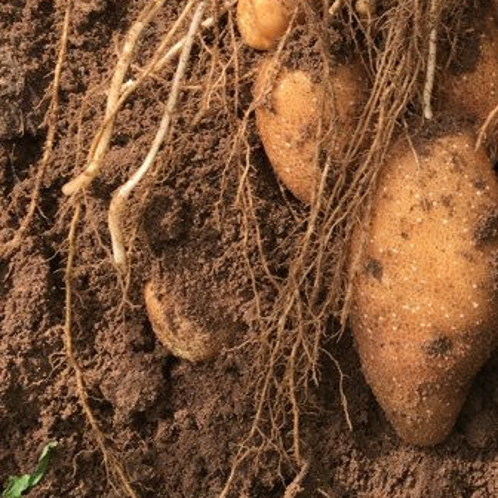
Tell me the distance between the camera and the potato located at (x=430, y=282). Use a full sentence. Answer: The z-distance from the camera to the potato located at (x=430, y=282) is 0.670 meters.
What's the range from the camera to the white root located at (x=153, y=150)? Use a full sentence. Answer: The estimated depth of the white root located at (x=153, y=150) from the camera is 0.668 meters.
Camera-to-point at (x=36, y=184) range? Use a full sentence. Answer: As far as I can tell, the point at (x=36, y=184) is 0.704 meters from the camera.
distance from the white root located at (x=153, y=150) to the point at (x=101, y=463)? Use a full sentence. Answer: The actual distance between the white root located at (x=153, y=150) and the point at (x=101, y=463) is close to 0.138 meters.
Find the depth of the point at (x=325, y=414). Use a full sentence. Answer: The camera is separated from the point at (x=325, y=414) by 0.711 meters.
